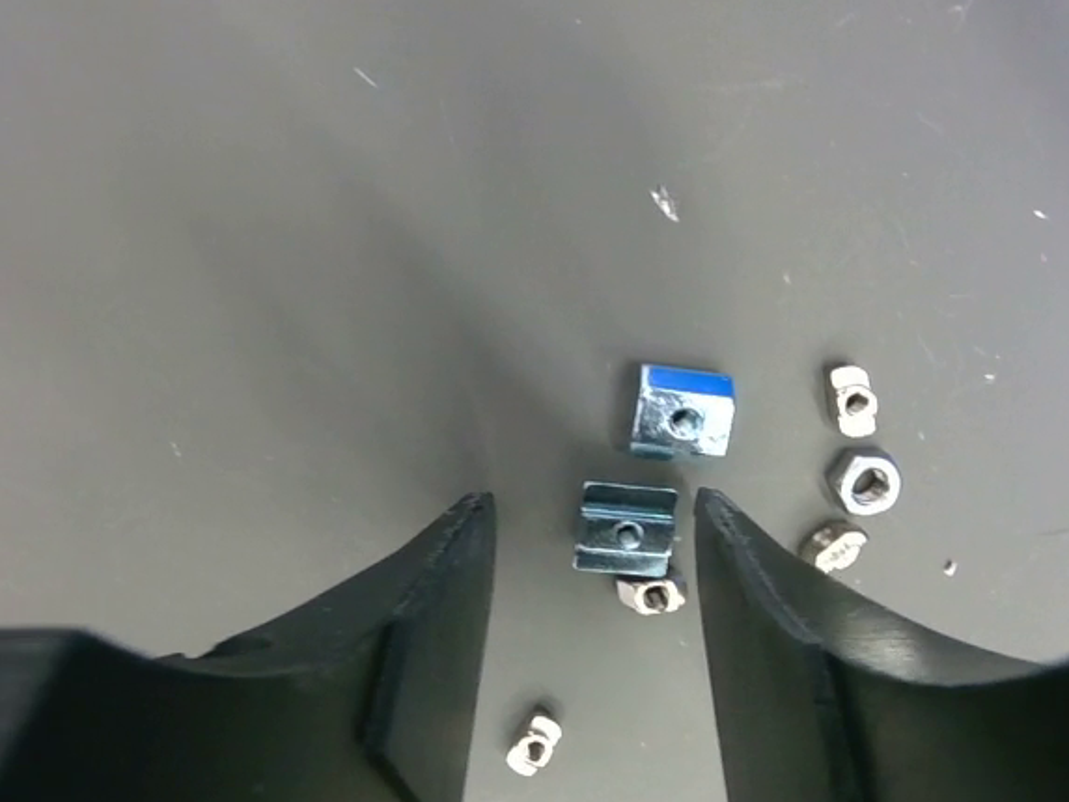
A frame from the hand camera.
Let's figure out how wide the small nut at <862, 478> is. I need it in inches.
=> 0.6 inches.
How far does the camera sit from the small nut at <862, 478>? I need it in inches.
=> 6.2 inches.
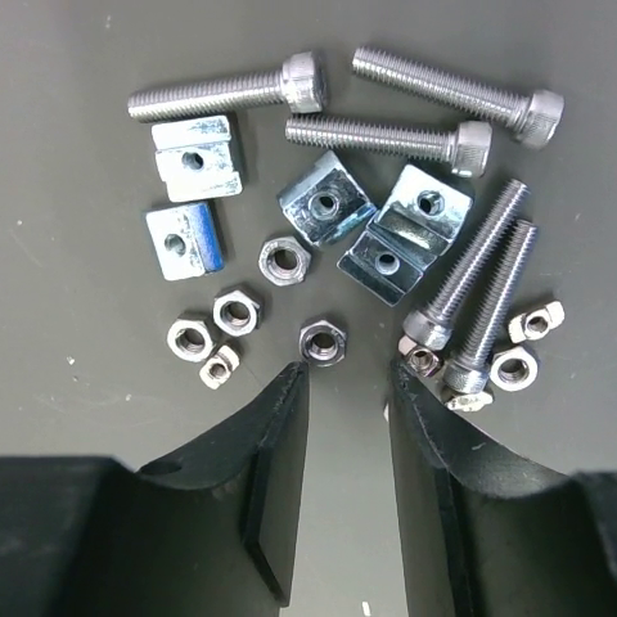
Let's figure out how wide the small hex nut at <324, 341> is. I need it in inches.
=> 0.5 inches.
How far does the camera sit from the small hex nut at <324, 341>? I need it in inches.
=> 5.9 inches.
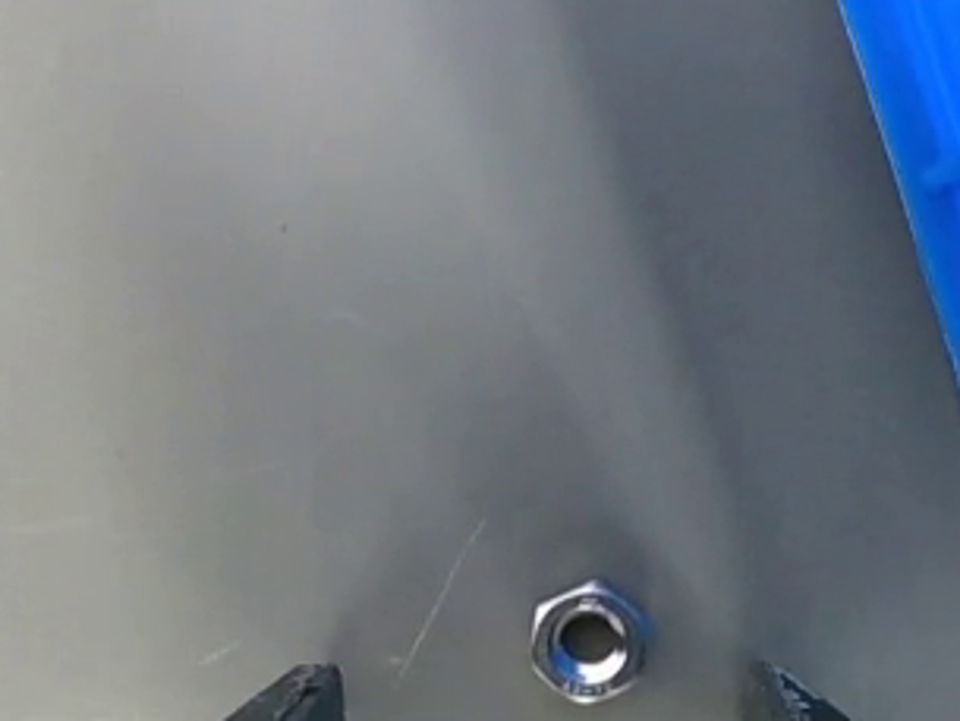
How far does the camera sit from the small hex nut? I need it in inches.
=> 5.9 inches.
